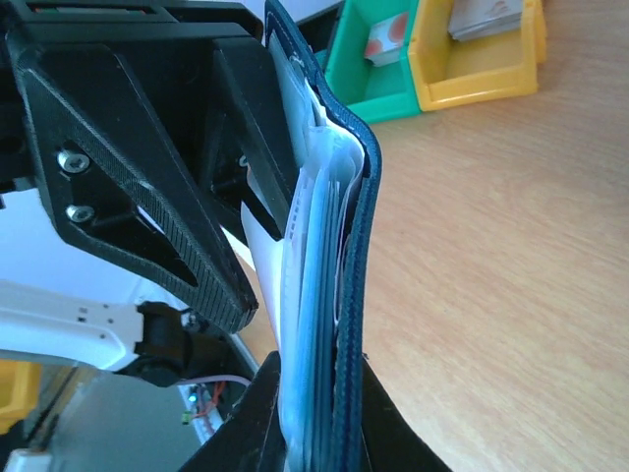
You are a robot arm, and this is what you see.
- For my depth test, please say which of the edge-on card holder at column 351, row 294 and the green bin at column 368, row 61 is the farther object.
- The green bin.
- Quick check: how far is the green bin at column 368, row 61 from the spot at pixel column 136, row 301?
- 61.1 cm.
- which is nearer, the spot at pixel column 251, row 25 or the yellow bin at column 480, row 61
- The spot at pixel column 251, row 25.
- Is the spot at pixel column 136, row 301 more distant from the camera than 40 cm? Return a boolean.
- True
